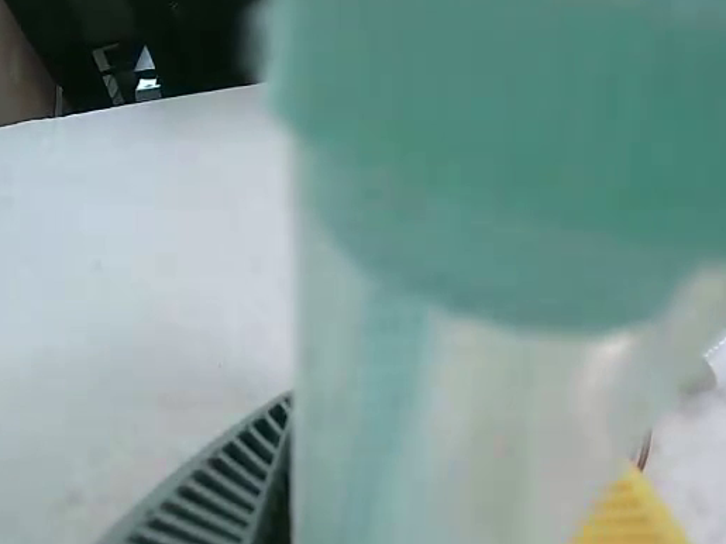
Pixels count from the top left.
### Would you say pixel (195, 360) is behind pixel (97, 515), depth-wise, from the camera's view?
Yep

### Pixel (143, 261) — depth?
About 339 mm

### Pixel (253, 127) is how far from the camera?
About 422 mm

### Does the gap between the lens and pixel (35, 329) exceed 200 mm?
Yep

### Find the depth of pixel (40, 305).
About 322 mm

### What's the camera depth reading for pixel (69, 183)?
About 392 mm

